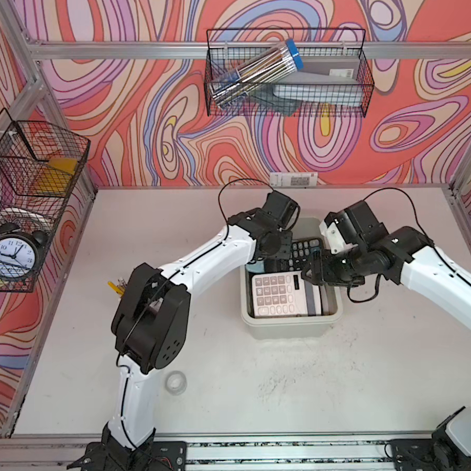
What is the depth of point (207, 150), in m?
1.161
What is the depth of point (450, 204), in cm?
120.8
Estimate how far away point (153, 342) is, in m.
0.520
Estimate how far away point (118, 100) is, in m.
1.032
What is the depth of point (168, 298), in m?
0.510
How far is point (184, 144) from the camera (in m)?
1.145
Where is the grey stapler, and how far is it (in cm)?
(329, 88), 89.8 cm
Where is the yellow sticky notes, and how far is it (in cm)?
(55, 178), 79.9 cm
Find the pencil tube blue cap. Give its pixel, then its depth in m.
(284, 59), 0.791 m
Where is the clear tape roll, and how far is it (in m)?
(175, 381), 0.849 m
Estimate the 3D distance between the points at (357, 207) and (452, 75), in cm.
60.3
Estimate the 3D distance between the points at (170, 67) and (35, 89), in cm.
33.0
